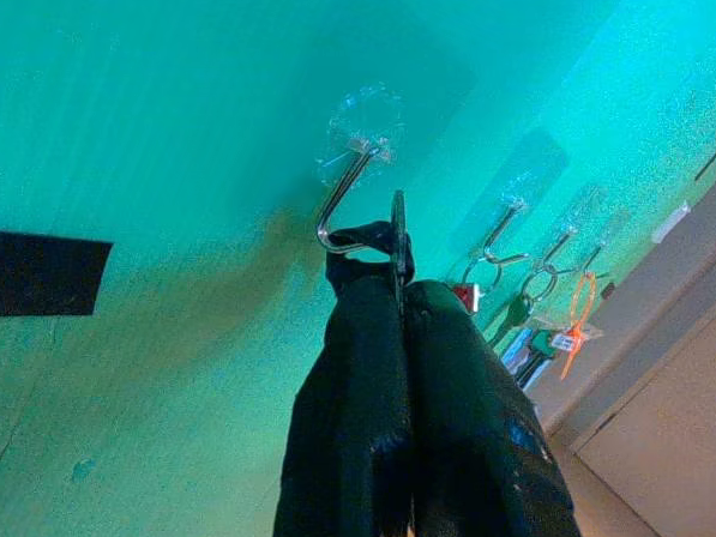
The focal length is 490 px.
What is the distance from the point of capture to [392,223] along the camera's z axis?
0.350 feet

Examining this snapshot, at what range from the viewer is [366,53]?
0.300 ft

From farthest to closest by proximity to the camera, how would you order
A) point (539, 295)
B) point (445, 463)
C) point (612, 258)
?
point (612, 258), point (539, 295), point (445, 463)

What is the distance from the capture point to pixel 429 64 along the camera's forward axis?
0.103 meters

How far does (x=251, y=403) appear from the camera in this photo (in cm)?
15.0

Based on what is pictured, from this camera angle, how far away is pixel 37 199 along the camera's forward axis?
0.234 feet

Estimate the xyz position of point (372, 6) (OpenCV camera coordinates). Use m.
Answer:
(0.003, -0.046, 0.086)

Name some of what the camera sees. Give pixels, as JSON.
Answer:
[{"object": "key ring", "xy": [397, 231]}]

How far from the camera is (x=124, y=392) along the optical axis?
11.0 cm

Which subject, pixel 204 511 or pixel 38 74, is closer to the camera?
pixel 38 74

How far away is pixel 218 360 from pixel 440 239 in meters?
0.080

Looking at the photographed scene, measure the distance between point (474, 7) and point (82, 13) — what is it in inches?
2.95

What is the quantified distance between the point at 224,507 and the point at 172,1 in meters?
0.186

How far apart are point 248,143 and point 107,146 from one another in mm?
24

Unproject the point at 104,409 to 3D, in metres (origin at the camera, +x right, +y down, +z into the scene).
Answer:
(-0.057, 0.032, 0.110)

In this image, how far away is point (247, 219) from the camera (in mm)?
100

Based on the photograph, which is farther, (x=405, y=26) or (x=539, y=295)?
(x=539, y=295)

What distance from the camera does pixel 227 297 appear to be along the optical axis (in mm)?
112
